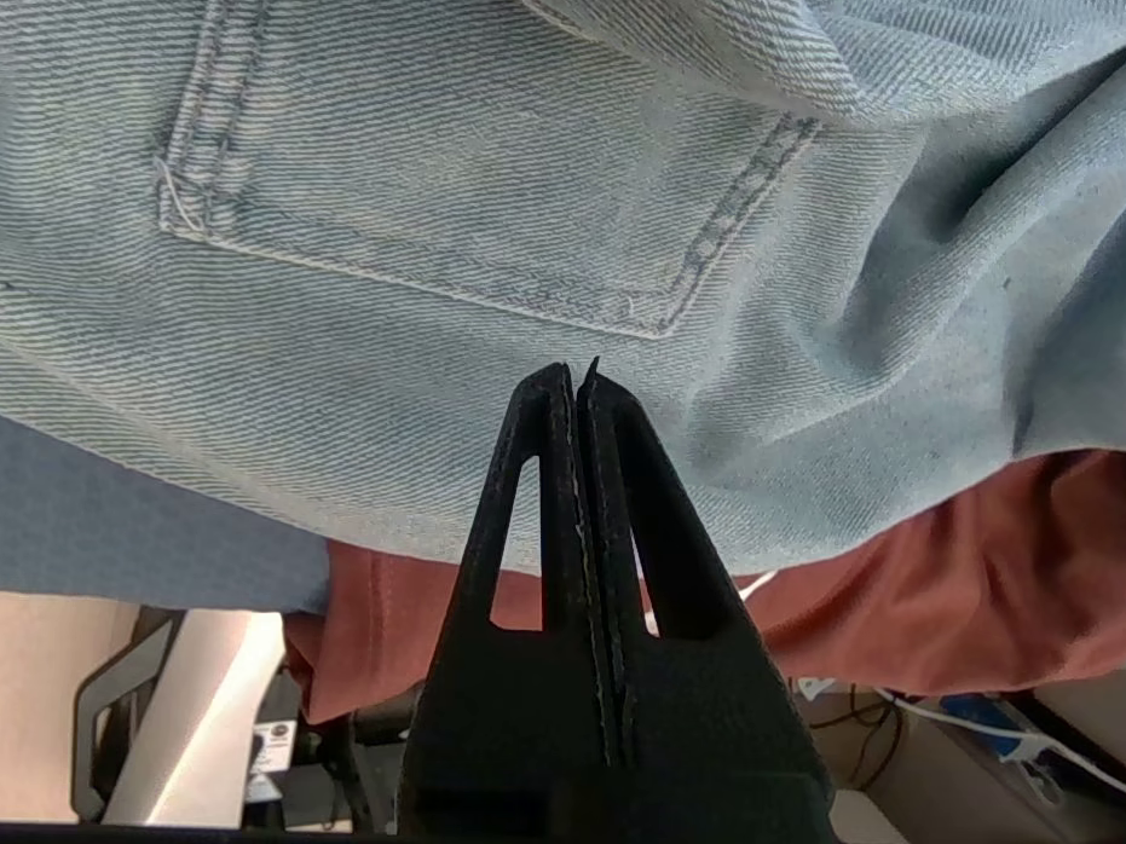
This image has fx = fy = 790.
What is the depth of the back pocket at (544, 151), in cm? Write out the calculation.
Real size ≈ 11.4 cm
Edge pixels: (192, 74), (760, 199)
Size in the image = √((760 − 192)² + (199 − 74)²) = 582 px
Distance from the camera = focal length × real size / size in the image = 790 × 11.4 / 582 = 15.5 cm
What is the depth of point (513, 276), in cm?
16.5
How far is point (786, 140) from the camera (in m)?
0.161
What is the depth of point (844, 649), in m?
0.356
